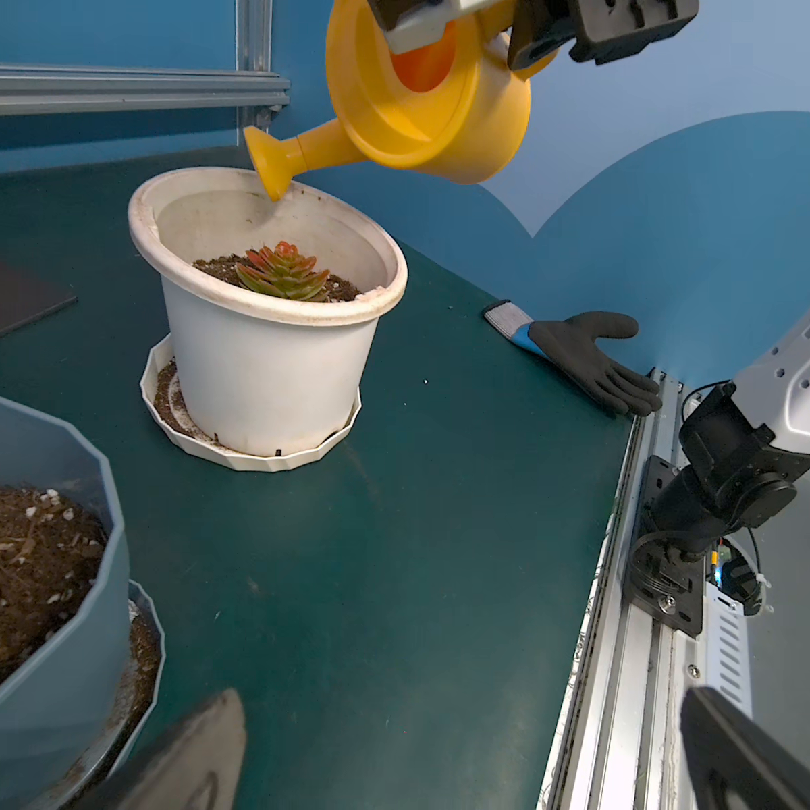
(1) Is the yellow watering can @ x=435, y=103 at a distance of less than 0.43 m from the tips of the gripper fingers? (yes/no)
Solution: Yes.
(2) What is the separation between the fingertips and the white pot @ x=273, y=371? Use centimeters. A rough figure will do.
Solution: 24 cm.
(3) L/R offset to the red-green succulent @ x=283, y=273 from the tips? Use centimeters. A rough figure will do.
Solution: 12 cm left.
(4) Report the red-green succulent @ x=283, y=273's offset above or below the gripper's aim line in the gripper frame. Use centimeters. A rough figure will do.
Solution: 4 cm up.
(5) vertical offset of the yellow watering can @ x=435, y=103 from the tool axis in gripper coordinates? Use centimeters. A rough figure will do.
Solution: 13 cm up.
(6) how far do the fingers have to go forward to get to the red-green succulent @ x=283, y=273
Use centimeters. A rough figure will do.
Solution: 26 cm.
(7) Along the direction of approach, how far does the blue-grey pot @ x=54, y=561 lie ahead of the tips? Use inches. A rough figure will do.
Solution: 3 in.
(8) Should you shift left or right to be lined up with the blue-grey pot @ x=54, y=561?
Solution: Left.
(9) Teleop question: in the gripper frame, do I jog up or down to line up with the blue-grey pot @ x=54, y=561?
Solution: Down.
